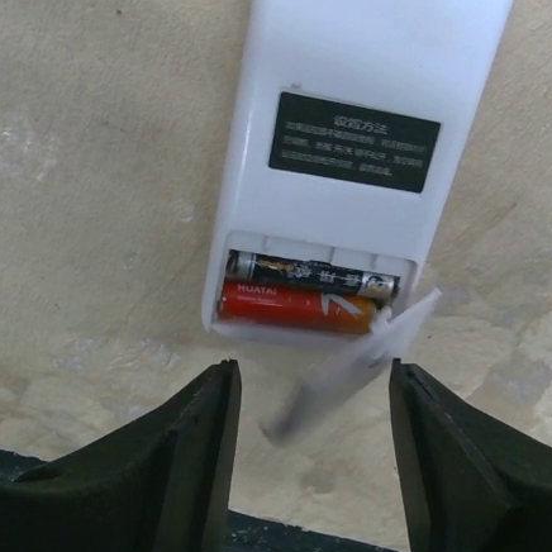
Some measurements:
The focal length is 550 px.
What is the forward (approach-axis) distance from the jaw tips to the reddish-orange battery @ column 274, row 305? Answer in mm.
Answer:
Along the tool axis, the reddish-orange battery @ column 274, row 305 sits beyond the tool tip by 9 mm.
Could you estimate how far the dark battery @ column 251, row 267 is from the camera? Answer in mm.
Answer:
In this image, the depth of the dark battery @ column 251, row 267 is roughly 138 mm.
is the reddish-orange battery @ column 274, row 305 left of the jaws
Answer:
Yes.
Need the left-right offset of the dark battery @ column 251, row 267 wrt the fingertips. Answer in mm.
Answer:
Taken left-right from the claw, the dark battery @ column 251, row 267 is located 16 mm to the left.
